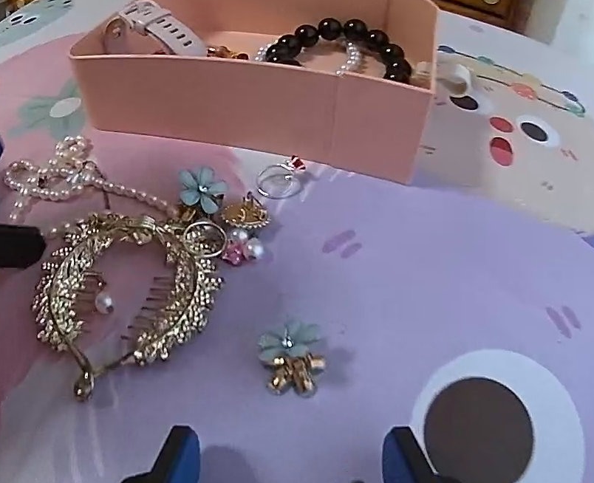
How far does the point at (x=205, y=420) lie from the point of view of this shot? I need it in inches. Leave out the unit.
5.0
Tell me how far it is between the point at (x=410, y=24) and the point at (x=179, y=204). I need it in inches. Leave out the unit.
7.0
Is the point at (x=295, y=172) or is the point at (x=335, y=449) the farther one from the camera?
point at (x=295, y=172)
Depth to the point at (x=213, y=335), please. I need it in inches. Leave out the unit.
5.8
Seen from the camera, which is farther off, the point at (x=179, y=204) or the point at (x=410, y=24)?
point at (x=410, y=24)
